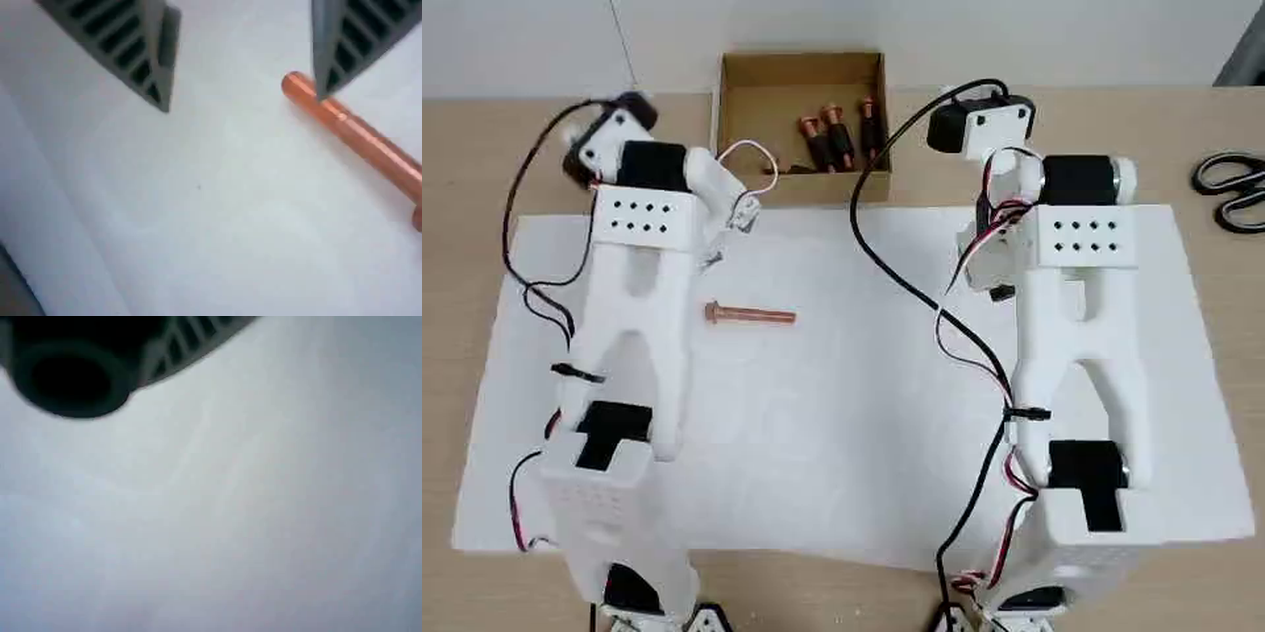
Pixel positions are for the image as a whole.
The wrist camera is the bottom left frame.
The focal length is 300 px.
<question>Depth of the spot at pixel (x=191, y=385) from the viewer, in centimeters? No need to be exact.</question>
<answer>22 centimeters</answer>
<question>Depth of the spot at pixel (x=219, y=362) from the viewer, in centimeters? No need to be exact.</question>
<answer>21 centimeters</answer>
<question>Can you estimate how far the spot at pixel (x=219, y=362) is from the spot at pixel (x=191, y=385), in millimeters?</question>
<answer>26 millimeters</answer>
